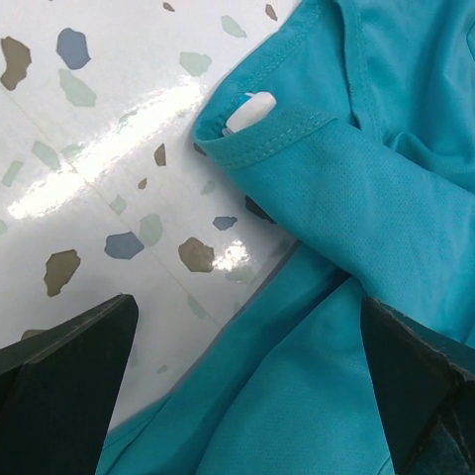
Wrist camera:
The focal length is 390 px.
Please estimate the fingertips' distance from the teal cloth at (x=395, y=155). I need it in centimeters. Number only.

9.0

